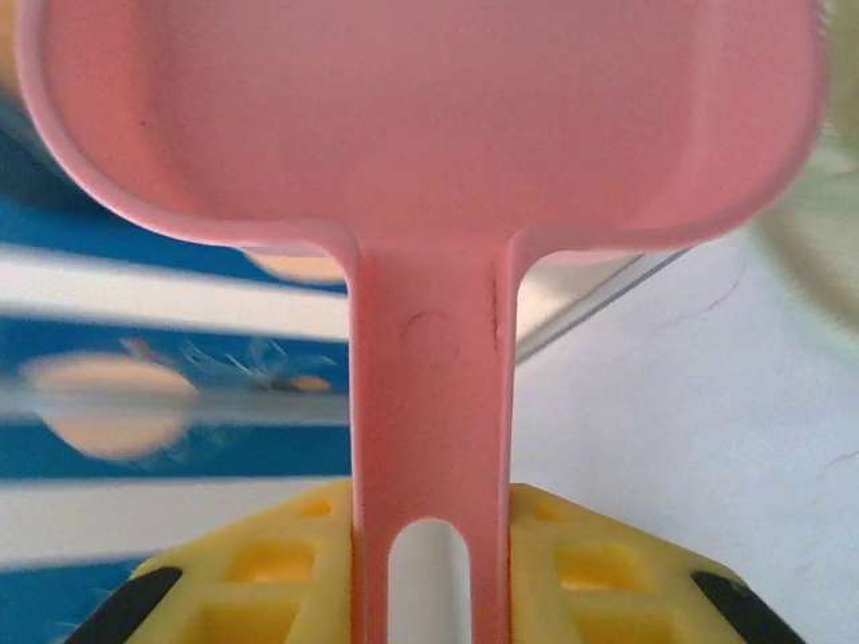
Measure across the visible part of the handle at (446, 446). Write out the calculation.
Actual span ~ 2.3 cm
Edge pixels: (353, 446), (509, 446)
Span in the image = 509 - 353 = 156 px
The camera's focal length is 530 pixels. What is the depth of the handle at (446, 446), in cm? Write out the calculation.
Depth = focal length * actual span / span in the image = 530 * 2.3 / 156 = 7.8 cm
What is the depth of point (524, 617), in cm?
6.1
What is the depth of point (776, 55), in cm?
9.9
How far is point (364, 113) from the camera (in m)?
0.119
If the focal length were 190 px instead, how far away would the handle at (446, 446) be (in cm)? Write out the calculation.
Depth = focal length * actual span / span in the image = 190 * 2.3 / 156 = 2.8 cm
